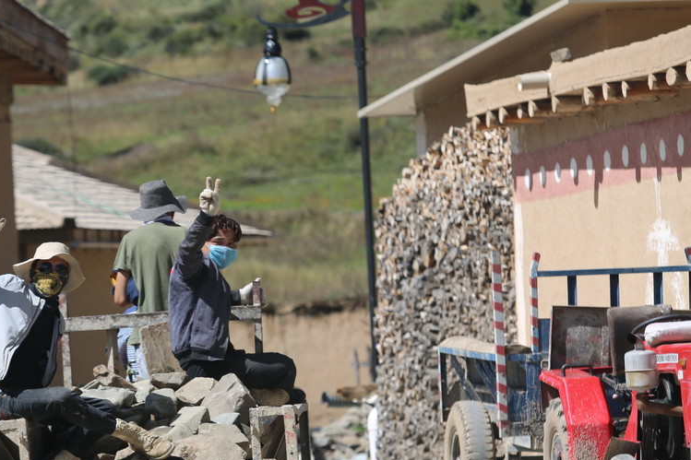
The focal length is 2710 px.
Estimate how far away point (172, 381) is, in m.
15.094
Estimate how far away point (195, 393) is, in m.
14.711
